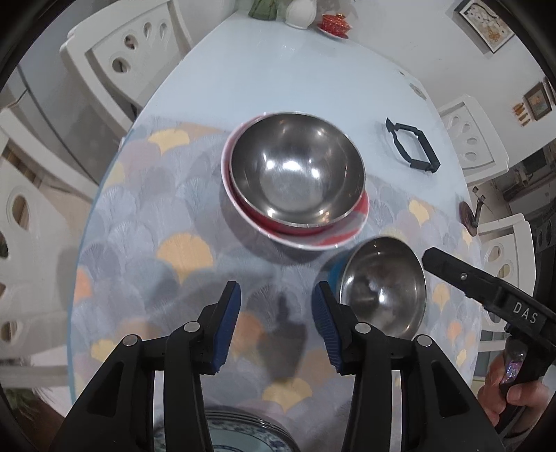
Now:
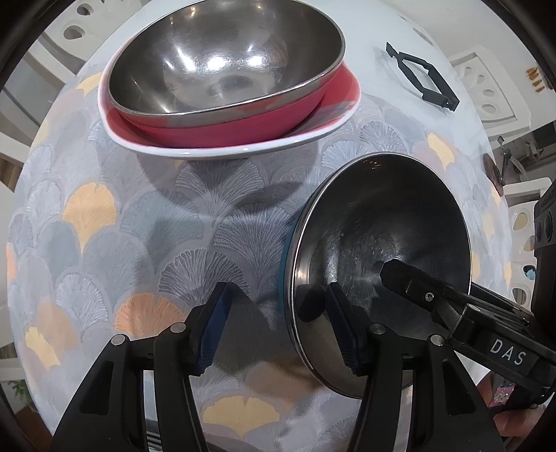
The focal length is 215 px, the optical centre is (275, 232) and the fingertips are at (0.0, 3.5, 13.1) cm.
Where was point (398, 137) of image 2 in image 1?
[387, 209]
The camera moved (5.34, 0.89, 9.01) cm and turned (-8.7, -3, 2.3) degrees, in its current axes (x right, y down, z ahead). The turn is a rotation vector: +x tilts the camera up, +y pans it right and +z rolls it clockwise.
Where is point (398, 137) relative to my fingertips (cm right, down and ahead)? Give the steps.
Same point in image 1: (387, 209)
Lens distortion: too large to triangulate
Depth ≈ 16.0 cm
Right of the camera ≈ 11.4 cm
Down from the camera ≈ -8.8 cm
From the fingertips = (right, down, depth) − fingertips = (11.4, -8.8, 16.0) − (0.0, 3.5, 13.1) = (11.4, -12.3, 2.9) cm
Would closing now pinch that exact spot? no
